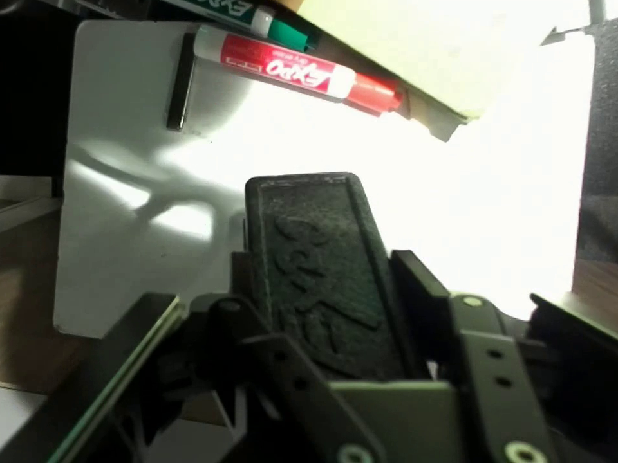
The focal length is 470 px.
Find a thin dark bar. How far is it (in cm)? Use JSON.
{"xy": [181, 84], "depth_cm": 29.8}
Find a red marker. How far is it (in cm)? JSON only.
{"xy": [276, 64], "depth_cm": 27.9}
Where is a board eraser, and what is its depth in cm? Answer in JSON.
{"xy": [317, 237], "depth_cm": 16.5}
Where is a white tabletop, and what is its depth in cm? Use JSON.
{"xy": [115, 270], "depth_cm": 30.0}
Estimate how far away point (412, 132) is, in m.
0.27
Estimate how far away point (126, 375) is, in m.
0.10
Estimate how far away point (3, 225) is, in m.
1.12
